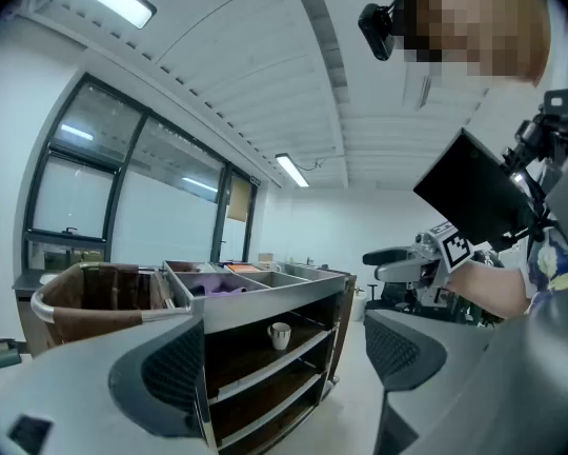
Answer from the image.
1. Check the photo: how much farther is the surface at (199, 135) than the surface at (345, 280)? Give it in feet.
Around 4.1 ft
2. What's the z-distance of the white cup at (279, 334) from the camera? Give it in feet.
Around 1.8 ft
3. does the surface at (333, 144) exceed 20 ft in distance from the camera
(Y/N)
N
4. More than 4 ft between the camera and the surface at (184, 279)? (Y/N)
N
